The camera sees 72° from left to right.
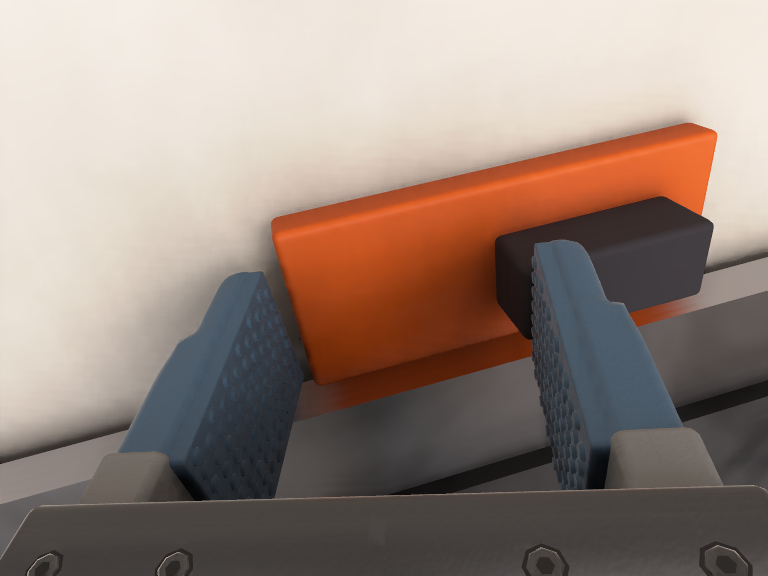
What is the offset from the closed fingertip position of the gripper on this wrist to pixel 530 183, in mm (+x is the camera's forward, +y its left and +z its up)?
(1, -32, 34)

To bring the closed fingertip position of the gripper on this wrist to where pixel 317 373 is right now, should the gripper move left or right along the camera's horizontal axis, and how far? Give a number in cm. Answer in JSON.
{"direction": "left", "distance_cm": 2.4}

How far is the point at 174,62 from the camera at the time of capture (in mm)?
111

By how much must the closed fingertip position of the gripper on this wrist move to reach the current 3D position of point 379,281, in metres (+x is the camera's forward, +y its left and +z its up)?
(0.006, 0.006, 0.009)

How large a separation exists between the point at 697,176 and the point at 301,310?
0.113 m

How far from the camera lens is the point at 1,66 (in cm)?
10.5

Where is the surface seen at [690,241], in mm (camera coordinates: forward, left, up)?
(128, -75, 11)

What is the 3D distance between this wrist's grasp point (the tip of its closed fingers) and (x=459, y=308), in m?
0.023

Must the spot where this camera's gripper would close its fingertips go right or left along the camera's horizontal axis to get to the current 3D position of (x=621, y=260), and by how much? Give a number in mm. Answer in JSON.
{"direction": "right", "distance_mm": 52}

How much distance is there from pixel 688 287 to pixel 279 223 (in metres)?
0.106

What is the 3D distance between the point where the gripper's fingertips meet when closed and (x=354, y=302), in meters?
0.015

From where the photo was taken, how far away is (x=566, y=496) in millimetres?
62

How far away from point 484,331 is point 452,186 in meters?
0.046

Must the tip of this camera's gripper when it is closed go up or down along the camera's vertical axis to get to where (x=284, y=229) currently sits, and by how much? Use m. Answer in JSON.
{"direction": "up", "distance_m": 0.021}

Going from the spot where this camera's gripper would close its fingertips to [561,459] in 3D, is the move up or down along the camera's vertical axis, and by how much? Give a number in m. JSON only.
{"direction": "down", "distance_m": 0.026}

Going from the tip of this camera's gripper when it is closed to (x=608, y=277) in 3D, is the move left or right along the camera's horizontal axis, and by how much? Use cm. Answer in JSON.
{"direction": "right", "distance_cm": 4.9}

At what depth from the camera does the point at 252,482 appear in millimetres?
107

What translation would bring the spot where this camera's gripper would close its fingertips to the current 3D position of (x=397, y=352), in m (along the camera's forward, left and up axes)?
(0.019, 0.001, -0.011)

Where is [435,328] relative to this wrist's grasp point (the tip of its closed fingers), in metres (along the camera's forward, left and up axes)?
(0.018, -0.009, -0.004)

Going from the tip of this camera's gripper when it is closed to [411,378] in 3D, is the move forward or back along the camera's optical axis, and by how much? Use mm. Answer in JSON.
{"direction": "forward", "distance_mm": 19}
